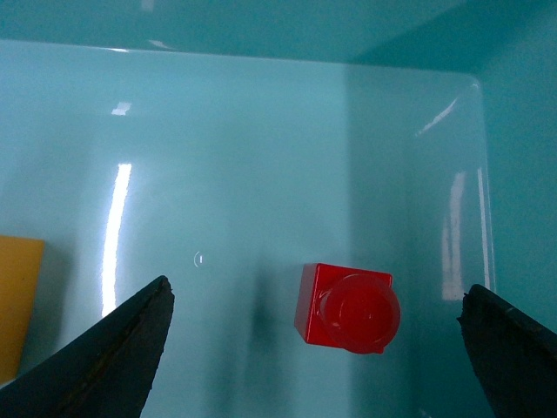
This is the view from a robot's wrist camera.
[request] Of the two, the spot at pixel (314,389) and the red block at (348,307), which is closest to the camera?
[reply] The red block at (348,307).
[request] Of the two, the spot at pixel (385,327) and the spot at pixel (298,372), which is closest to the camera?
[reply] The spot at pixel (385,327).
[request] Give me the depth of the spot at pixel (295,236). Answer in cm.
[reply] Roughly 17.7 centimeters.
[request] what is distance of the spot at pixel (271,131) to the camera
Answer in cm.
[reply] Roughly 18.4 centimeters.
